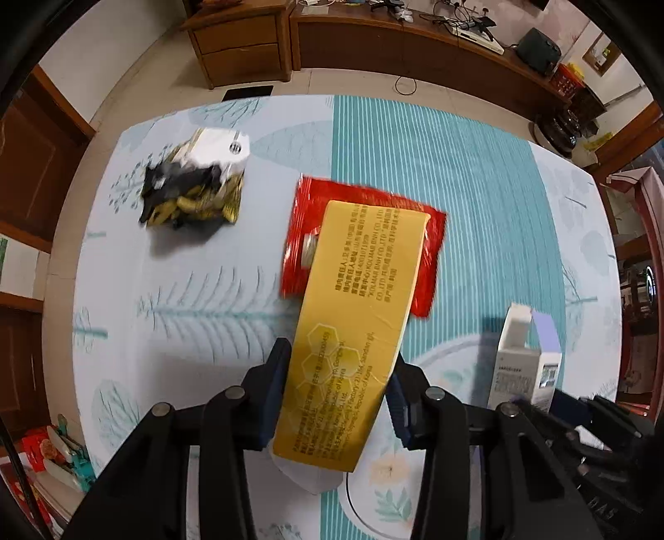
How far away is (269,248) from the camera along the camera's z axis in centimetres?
16.2

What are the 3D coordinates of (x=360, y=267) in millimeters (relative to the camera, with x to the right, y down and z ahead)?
(11, -5, 92)

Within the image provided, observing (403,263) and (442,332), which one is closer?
(403,263)

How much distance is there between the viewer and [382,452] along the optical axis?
0.141m

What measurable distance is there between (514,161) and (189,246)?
0.996 ft

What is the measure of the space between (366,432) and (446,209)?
15.9 centimetres

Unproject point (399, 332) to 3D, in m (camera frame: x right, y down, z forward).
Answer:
(0.024, 0.018, 0.088)

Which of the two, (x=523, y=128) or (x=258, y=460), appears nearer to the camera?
(x=258, y=460)

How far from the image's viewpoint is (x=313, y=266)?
0.096 m

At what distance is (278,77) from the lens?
0.984 m

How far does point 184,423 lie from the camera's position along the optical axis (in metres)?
0.064

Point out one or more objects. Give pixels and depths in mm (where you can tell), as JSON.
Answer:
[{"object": "long sideboard", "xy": [387, 45]}, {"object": "red foil wrapper", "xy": [431, 249], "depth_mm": 144}, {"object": "long yellow carton", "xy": [356, 315], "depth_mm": 91}]

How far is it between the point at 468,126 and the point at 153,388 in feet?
1.166

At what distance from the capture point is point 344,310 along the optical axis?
92 millimetres

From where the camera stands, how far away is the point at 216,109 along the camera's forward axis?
0.184m

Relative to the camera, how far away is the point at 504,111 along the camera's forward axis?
105.7cm

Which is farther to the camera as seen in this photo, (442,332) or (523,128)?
(523,128)

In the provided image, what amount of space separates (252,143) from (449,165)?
0.531 feet
